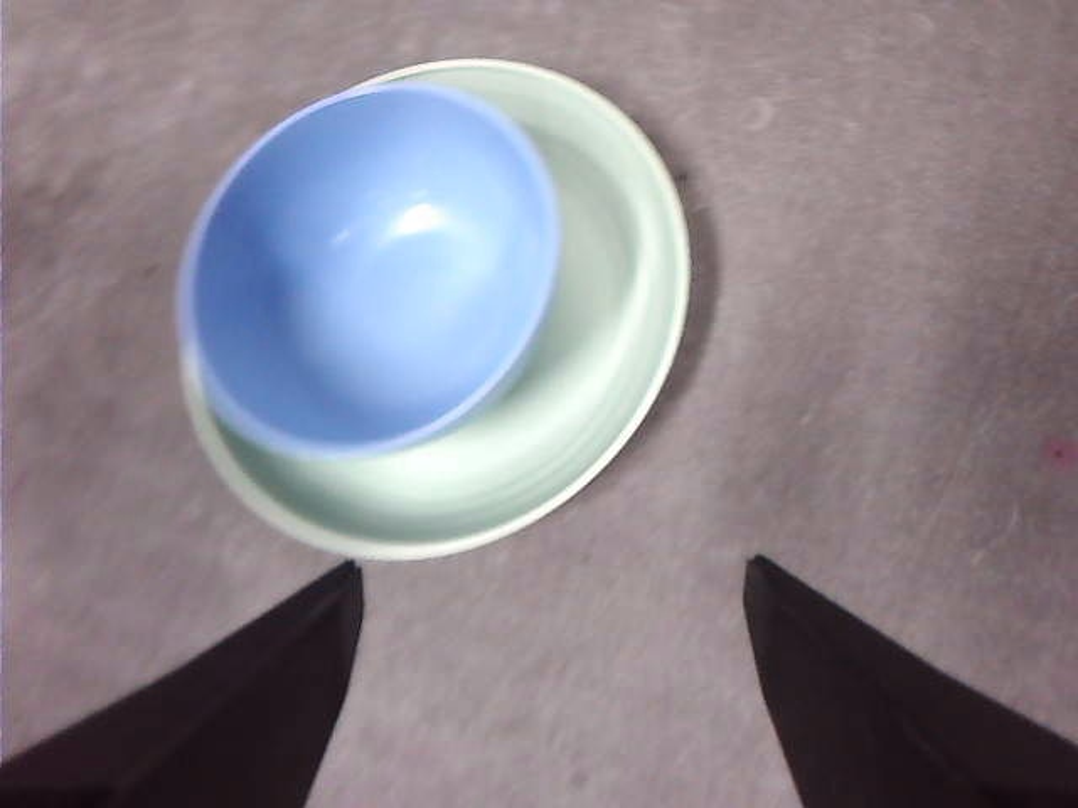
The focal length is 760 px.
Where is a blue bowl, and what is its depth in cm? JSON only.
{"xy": [368, 273], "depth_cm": 32.8}
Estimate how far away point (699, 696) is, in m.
0.258
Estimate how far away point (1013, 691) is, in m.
0.241
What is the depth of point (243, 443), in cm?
30.0
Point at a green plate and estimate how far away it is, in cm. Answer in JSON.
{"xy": [458, 492], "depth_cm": 29.1}
